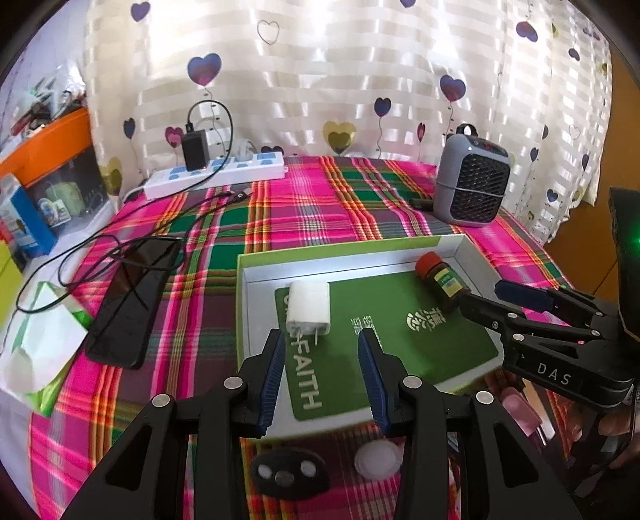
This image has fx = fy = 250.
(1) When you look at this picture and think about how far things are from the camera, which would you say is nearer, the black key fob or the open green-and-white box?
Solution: black key fob
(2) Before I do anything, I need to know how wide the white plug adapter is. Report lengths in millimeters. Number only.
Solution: 32
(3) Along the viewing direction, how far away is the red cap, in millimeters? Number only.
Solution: 217
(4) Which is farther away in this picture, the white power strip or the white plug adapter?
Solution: white power strip
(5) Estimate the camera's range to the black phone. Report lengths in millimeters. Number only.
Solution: 185
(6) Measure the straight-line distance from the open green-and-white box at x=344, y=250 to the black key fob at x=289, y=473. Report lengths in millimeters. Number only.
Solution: 180
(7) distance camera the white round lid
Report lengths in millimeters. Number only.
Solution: 110
